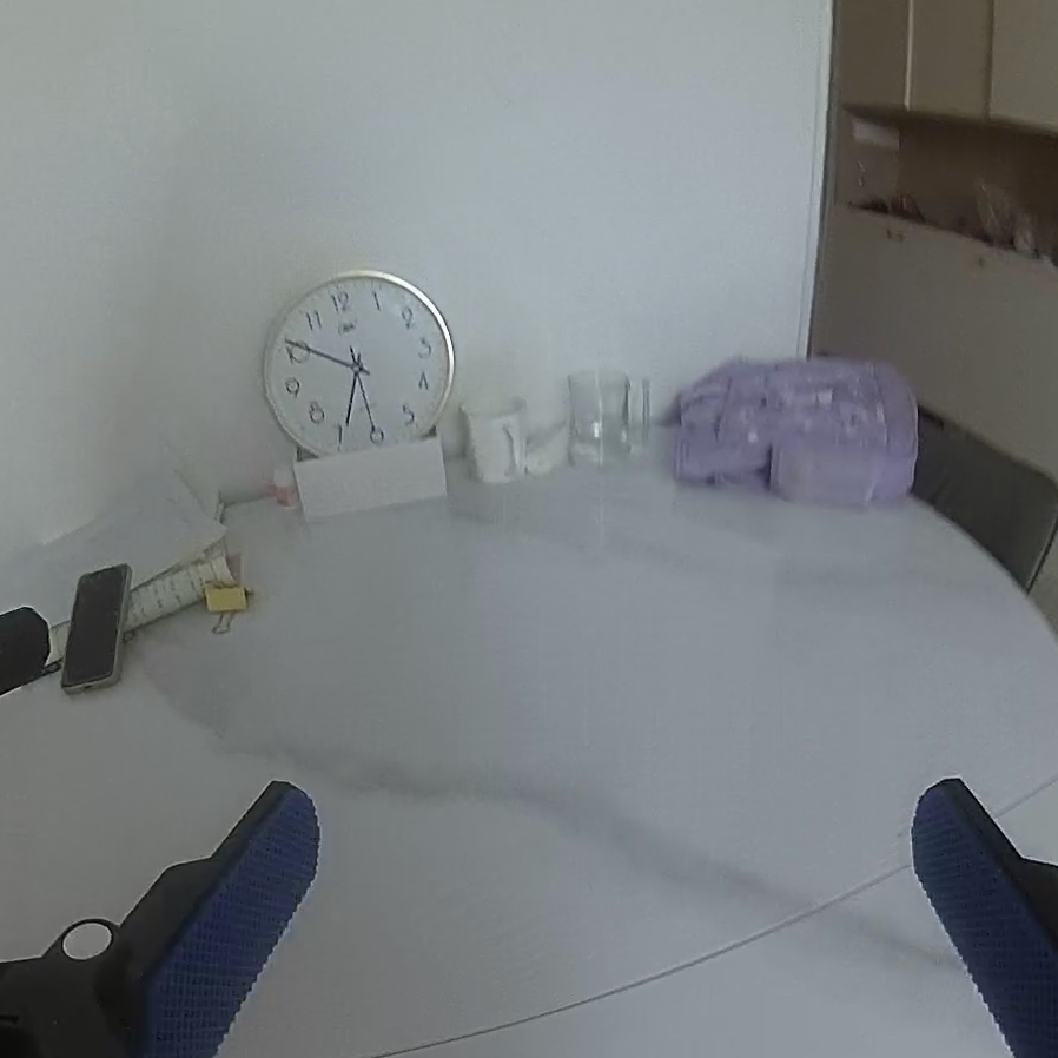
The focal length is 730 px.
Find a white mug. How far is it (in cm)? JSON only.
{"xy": [494, 428], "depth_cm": 92.4}
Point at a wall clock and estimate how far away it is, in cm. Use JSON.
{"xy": [356, 370], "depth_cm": 88.0}
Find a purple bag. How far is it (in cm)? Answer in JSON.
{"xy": [821, 428], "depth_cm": 92.7}
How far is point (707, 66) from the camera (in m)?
0.853
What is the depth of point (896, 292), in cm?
242.0
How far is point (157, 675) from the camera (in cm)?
64.4
